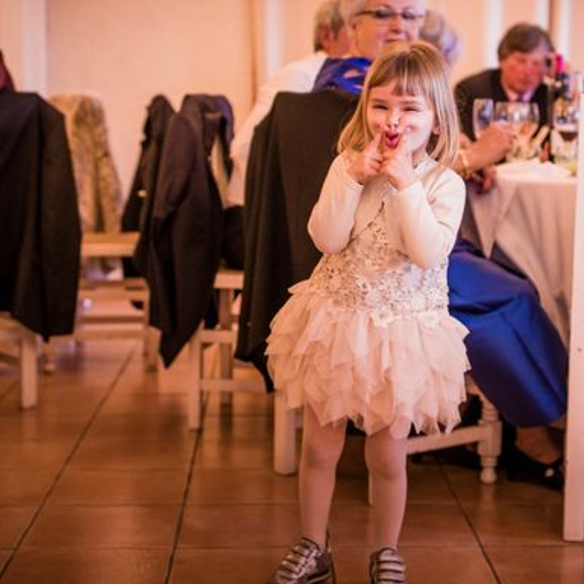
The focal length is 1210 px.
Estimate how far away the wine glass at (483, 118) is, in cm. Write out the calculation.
Edges: (477, 98), (477, 138)
True size ≈ 10.9 cm
Size in pixels = 138 - 98 = 40 px
Depth = focal length × true size / size in pixels = 1210 × 10.9 / 40 = 329.7 cm
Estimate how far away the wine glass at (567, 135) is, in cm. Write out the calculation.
Edges: (576, 97), (572, 173)
True size ≈ 20.7 cm
Size in pixels = √((576 - 572)² + (173 - 97)²) = 76 px
Depth = focal length × true size / size in pixels = 1210 × 20.7 / 76 = 329.6 cm
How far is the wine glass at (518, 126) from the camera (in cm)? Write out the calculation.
Edges: (517, 101), (517, 158)
True size ≈ 15.5 cm
Size in pixels = 158 - 101 = 57 px
Depth = focal length × true size / size in pixels = 1210 × 15.5 / 57 = 329.0 cm
